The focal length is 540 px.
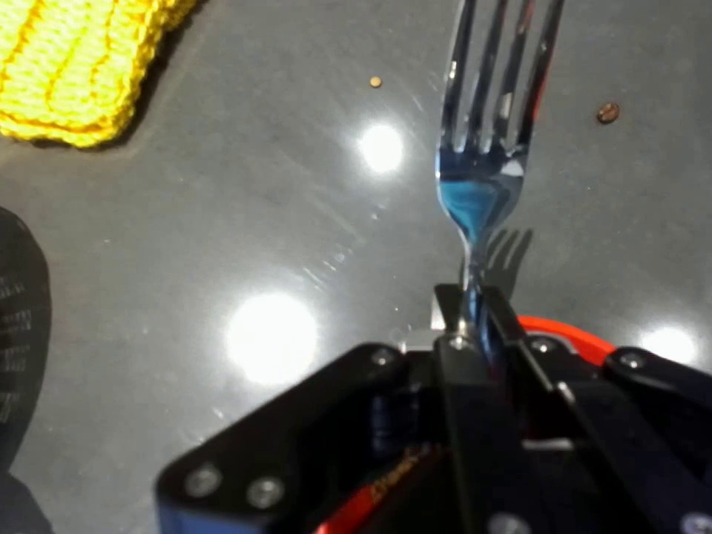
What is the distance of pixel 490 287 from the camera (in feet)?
0.53

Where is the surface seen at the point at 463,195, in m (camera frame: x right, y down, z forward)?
(0.030, -0.020, 0.149)

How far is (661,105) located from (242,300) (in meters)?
0.23

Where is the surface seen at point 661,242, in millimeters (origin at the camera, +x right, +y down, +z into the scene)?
(148, -12, 259)

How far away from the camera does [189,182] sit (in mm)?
271

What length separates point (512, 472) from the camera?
78mm

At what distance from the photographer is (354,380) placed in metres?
0.11

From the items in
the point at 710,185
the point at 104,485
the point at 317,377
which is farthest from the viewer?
the point at 710,185

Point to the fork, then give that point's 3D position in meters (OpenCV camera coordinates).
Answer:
[480,189], at (0.034, -0.021, 0.149)

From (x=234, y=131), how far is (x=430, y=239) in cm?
11.3

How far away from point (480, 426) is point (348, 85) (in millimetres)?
227

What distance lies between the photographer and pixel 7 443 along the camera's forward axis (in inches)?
9.66

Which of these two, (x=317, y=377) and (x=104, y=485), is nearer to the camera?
(x=317, y=377)

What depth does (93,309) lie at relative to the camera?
0.26 m

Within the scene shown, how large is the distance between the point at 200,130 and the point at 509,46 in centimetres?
18.4

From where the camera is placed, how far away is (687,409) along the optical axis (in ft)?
0.34

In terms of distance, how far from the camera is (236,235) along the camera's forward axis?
0.868ft

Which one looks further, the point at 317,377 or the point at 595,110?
the point at 595,110

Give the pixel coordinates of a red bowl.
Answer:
(571, 337)
